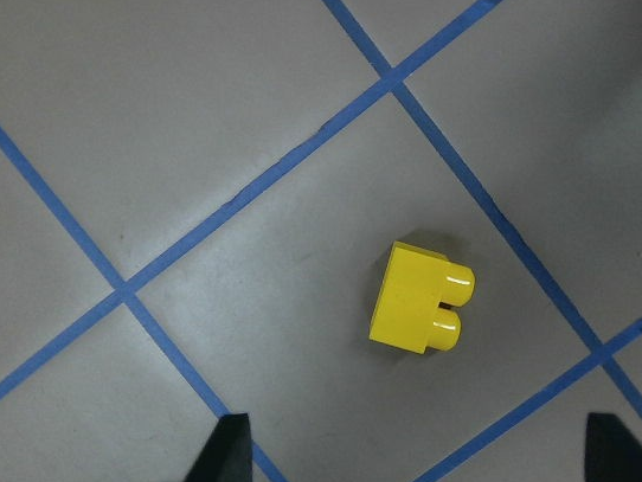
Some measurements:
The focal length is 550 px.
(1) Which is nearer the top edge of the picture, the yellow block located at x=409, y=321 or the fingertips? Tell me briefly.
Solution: The yellow block located at x=409, y=321 is closer to the top edge than the fingertips.
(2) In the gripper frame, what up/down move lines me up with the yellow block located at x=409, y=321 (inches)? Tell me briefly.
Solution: It's 1 inch down in the gripper's frame.
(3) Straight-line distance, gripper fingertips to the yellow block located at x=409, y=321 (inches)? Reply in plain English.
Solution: Straight-line range from the fingertips to the yellow block located at x=409, y=321: 8 inches.
